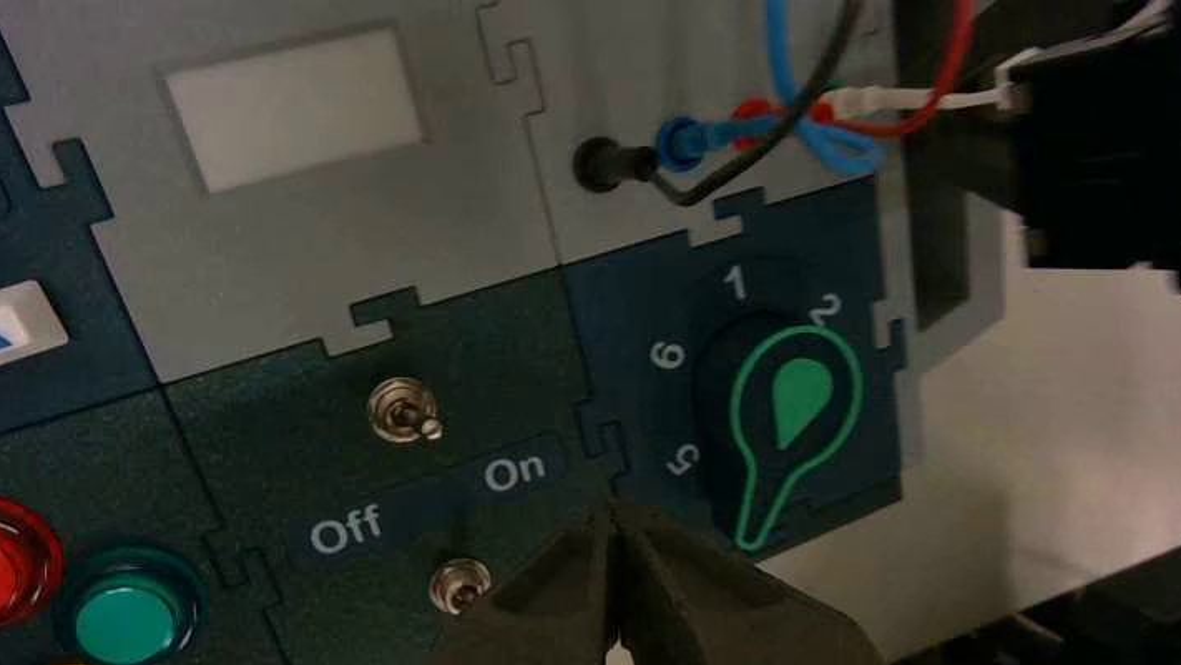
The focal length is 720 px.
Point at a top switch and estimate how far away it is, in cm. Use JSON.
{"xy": [406, 411], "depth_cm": 18.1}
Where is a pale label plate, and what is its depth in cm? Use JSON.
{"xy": [294, 103], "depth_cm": 15.8}
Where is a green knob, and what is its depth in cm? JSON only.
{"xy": [778, 408], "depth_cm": 19.3}
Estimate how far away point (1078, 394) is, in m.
0.386
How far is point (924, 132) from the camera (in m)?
0.198
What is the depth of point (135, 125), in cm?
15.0
